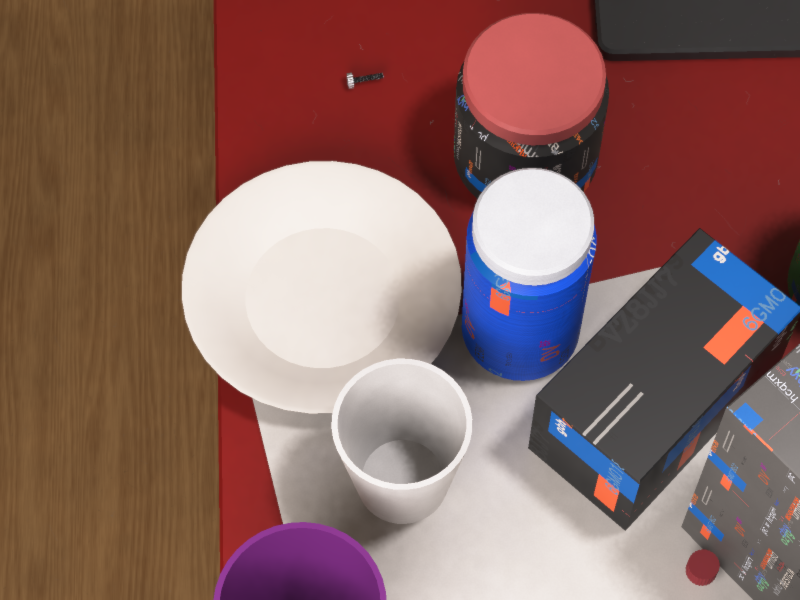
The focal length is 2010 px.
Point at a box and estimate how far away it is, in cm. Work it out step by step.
Position in the image: (660, 377)
Edges: (565, 479), (757, 273)
Span in pixels = √((757 − 565)² + (479 − 273)²) = 282 px
Real span ≈ 15.1 cm
Depth = focal length × real span ÷ span in pixels = 2010 × 15.1 ÷ 282 = 107.6 cm
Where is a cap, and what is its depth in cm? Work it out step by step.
Position in the image: (702, 567)
Edges: (694, 583), (710, 551)
Span in pixels = √((710 − 694)² + (583 − 551)²) = 36 px
Real span ≈ 1.9 cm
Depth = focal length × real span ÷ span in pixels = 2010 × 1.9 ÷ 36 = 106.1 cm
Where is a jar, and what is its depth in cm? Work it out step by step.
Position in the image: (527, 273)
Edges: (465, 270), (589, 277)
Span in pixels = √((589 − 465)² + (277 − 270)²) = 124 px
Real span ≈ 6.4 cm
Depth = focal length × real span ÷ span in pixels = 2010 × 6.4 ÷ 124 = 103.7 cm
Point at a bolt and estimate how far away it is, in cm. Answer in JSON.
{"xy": [361, 79], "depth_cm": 119.8}
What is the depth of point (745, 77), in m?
1.204
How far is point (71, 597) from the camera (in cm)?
183.5
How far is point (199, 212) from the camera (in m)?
2.003
